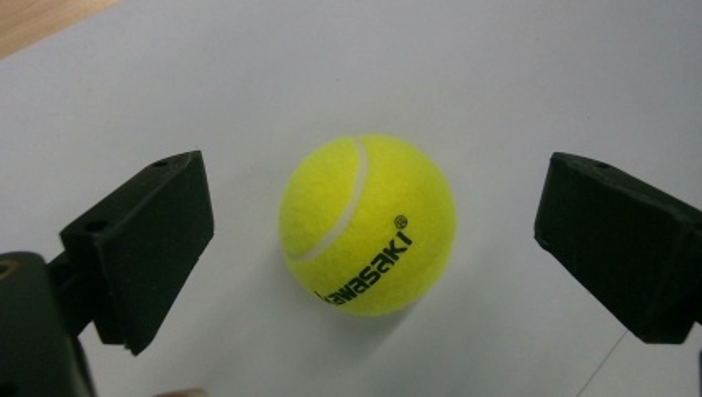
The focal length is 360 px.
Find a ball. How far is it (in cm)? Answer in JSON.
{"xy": [368, 224], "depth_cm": 10.2}
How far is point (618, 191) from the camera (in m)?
0.070
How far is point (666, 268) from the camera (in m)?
0.062
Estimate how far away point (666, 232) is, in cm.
6.2
